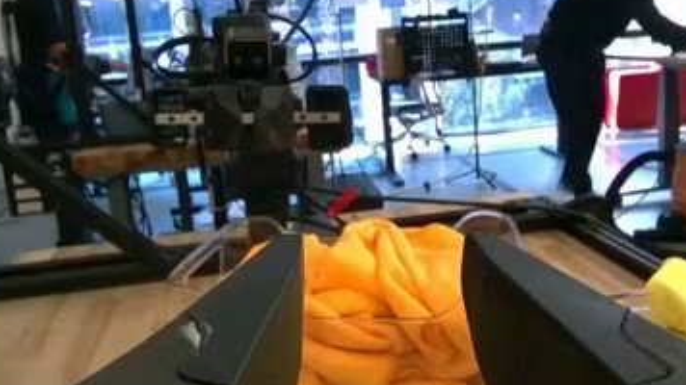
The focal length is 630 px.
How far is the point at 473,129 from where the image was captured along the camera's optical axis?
4.50m

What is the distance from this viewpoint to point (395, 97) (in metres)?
4.53

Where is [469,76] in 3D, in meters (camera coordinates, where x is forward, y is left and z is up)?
(4.359, -0.879, 0.816)

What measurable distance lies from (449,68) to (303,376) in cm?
408.5

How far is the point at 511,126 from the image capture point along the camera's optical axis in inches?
180.82

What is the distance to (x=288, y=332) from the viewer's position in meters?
0.09

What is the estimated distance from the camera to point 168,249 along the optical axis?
78.1cm

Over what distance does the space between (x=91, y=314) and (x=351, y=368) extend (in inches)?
13.87

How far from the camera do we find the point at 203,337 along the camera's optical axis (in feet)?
0.23

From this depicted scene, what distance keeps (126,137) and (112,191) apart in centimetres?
15.9

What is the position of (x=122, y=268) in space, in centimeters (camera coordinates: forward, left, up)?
(75.4, 26.3, -9.0)

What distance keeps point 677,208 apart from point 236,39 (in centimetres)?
303.4

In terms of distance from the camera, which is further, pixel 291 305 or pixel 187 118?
pixel 187 118

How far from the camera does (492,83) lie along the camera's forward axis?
4518mm

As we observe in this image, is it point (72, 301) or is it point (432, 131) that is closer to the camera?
point (72, 301)

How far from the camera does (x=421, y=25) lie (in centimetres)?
427.3

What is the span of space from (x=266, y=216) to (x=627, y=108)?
4.12 m

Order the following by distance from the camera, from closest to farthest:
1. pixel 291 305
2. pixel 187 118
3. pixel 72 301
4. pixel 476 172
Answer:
pixel 291 305 → pixel 187 118 → pixel 72 301 → pixel 476 172

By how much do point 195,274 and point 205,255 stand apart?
37 millimetres

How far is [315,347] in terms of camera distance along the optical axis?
0.45 meters

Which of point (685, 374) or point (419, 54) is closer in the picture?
point (685, 374)

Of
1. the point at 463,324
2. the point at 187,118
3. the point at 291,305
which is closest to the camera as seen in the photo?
the point at 291,305

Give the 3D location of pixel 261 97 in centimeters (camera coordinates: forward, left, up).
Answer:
(56.7, 7.4, 8.7)
